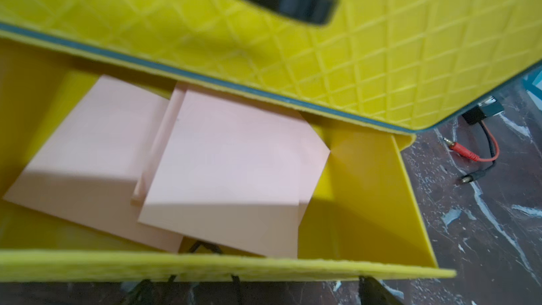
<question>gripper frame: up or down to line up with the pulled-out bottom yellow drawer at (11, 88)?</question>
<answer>up</answer>
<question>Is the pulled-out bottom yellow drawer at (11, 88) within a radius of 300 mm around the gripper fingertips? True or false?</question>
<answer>true</answer>
